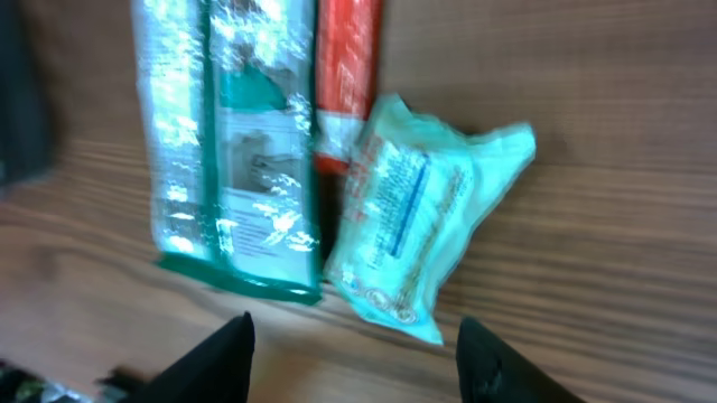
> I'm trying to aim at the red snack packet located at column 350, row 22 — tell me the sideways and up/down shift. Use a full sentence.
Before approaching the red snack packet, the arm must first move 0.3 cm left and 7.7 cm up.
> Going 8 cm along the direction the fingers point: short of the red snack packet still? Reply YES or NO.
YES
